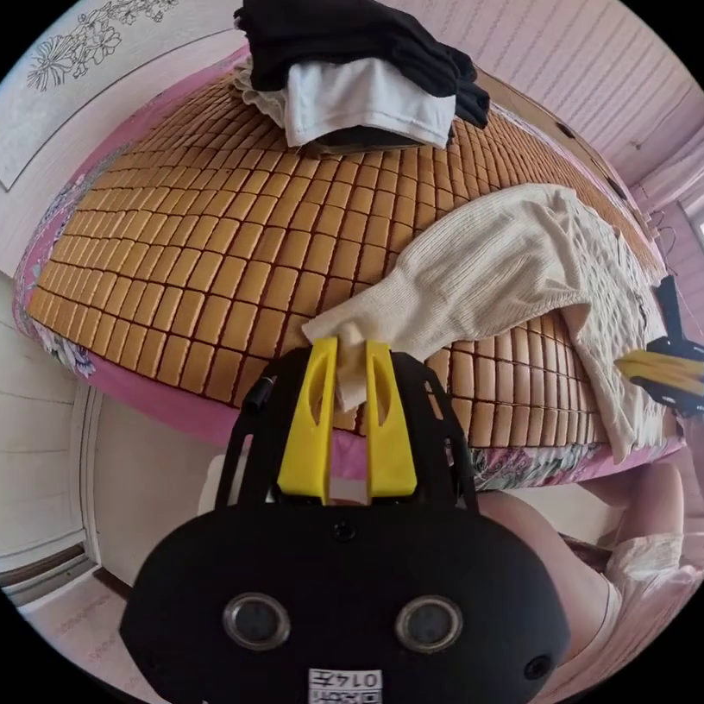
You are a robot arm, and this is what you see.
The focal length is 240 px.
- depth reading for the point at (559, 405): 218 mm.
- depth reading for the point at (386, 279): 208 mm.
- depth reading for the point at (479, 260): 229 mm.
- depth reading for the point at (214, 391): 176 mm.
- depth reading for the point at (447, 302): 211 mm.
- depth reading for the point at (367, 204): 235 mm.
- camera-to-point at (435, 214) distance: 247 mm.
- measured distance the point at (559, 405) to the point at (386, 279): 247 mm.
